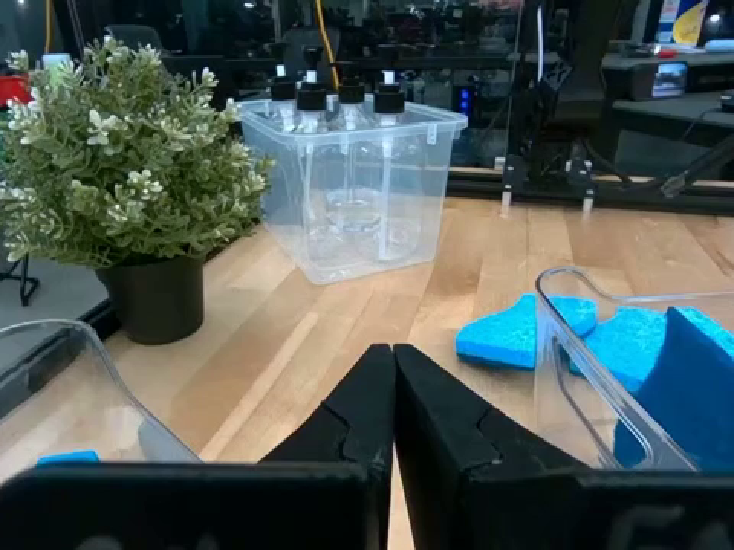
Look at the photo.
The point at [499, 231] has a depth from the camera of 63 cm.
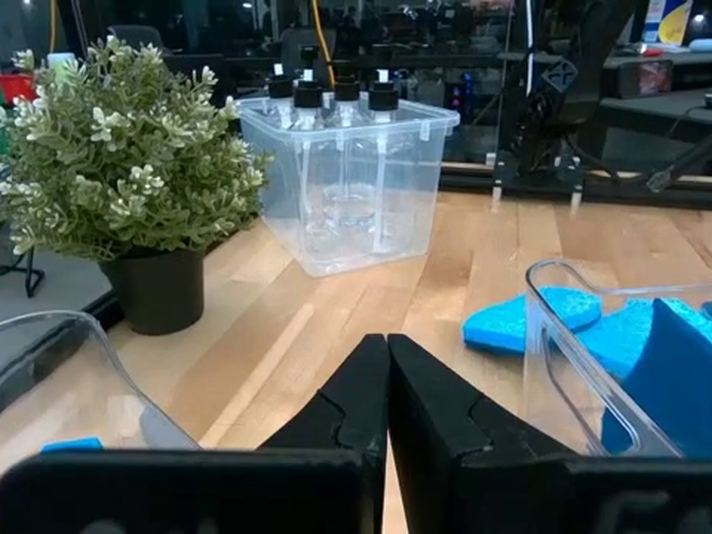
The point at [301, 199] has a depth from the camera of 44 cm.
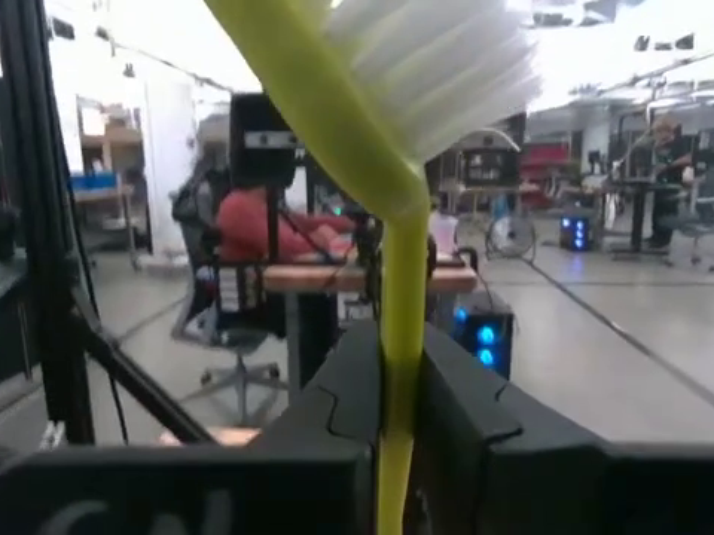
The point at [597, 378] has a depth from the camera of 271 cm.
